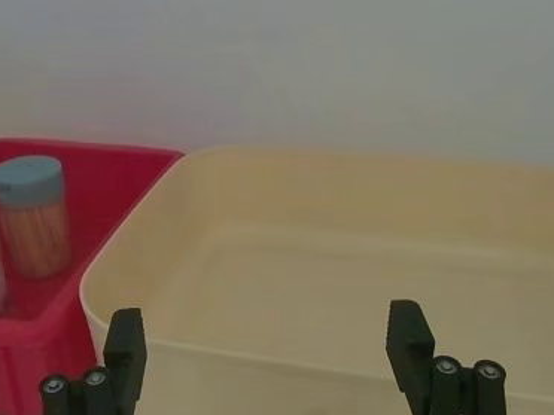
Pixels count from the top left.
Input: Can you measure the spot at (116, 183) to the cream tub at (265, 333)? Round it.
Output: About 20 cm.
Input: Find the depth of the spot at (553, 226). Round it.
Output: About 44 cm.
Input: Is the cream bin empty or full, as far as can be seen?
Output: It looks empty
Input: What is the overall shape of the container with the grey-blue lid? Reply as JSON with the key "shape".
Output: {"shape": "cylinder"}
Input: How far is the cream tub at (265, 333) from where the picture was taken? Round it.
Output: About 38 cm.
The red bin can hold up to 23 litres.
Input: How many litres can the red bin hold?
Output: The red bin can hold up to 23 litres.
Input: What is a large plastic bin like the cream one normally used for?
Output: It is normally used for holding or storing things.
